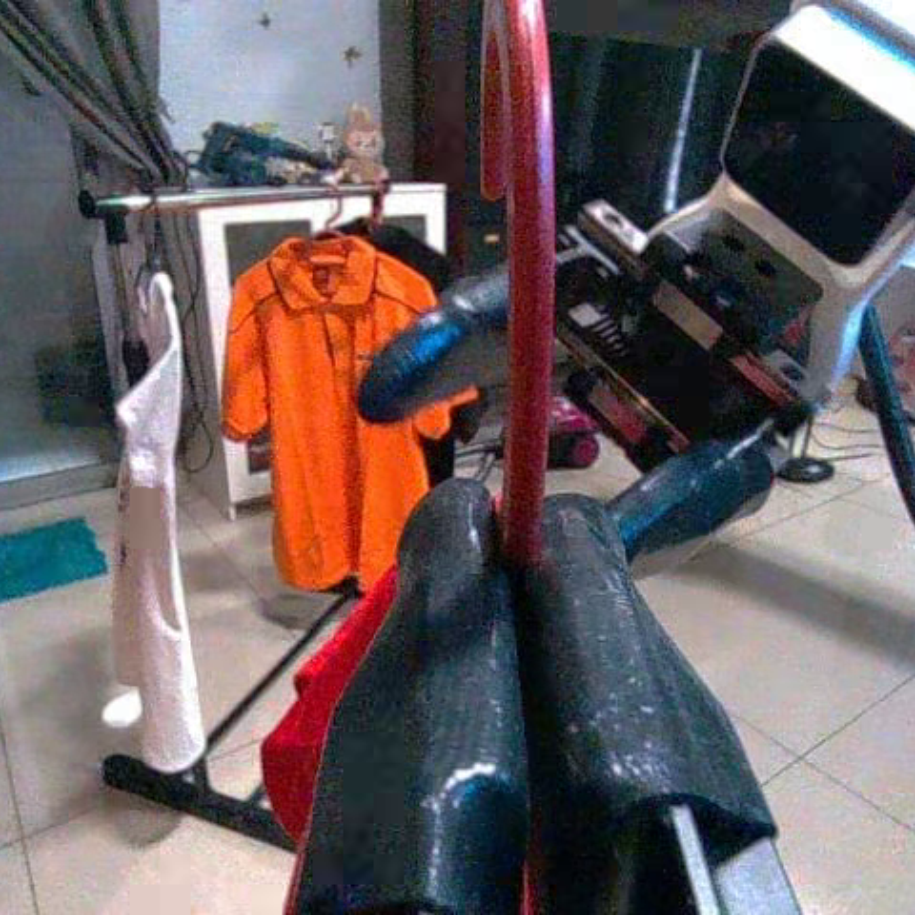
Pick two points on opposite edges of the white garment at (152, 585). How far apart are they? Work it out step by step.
Physical size ≈ 61.4 cm
Edge pixels: (136, 312), (164, 771)
Apparent size = √((164 - 136)² + (771 - 312)²) = 460 px
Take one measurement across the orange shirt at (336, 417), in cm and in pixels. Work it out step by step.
Physical size ≈ 61.7 cm
Edge pixels: (336, 239), (336, 582)
Apparent size = 582 - 239 = 343 px
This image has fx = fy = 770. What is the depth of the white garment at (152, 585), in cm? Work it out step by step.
Distance from the camera = focal length × physical size / apparent size = 770 × 61.4 / 460 = 102.8 cm
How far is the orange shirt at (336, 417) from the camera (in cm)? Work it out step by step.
Distance from the camera = focal length × physical size / apparent size = 770 × 61.7 / 343 = 138.5 cm
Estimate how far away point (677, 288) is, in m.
0.19
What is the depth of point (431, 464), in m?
1.44
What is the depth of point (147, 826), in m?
1.10
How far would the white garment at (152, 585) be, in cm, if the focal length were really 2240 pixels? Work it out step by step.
Distance from the camera = focal length × physical size / apparent size = 2240 × 61.4 / 460 = 299.0 cm
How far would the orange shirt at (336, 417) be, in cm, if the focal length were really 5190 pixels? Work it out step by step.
Distance from the camera = focal length × physical size / apparent size = 5190 × 61.7 / 343 = 933.6 cm
